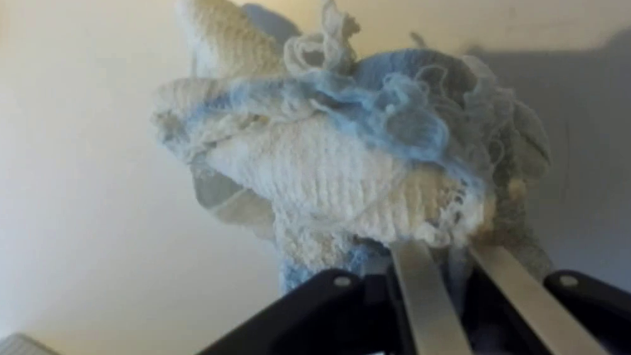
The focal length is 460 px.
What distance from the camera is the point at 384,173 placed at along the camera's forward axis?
0.128 metres

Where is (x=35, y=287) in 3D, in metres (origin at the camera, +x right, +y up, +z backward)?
(-0.224, -0.089, -0.383)

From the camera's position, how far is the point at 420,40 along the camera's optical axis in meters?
0.264

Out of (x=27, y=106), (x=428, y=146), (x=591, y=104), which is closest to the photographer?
(x=428, y=146)

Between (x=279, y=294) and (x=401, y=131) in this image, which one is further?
(x=279, y=294)

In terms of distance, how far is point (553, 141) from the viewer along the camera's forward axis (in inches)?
10.77

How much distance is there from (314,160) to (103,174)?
0.805 feet

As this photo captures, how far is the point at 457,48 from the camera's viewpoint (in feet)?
0.860

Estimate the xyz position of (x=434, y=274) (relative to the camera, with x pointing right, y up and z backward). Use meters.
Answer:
(0.030, -0.024, -0.114)

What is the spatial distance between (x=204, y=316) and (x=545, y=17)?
1.034ft

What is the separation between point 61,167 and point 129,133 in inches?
2.44

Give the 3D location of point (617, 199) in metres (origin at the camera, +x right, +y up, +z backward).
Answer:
(0.190, -0.014, -0.281)

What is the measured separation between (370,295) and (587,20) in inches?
8.58

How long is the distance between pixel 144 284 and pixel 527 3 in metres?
0.327

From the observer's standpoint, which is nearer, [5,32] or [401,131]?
[401,131]

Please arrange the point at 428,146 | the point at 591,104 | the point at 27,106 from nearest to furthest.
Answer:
the point at 428,146 < the point at 591,104 < the point at 27,106

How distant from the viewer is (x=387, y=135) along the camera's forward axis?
0.404ft

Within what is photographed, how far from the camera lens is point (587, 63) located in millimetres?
254

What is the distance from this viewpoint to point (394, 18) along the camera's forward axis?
10.28 inches

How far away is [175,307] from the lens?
1.214 ft

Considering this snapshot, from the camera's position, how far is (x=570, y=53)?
0.831ft

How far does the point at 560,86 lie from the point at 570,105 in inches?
0.52

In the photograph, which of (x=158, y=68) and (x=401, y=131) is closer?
(x=401, y=131)
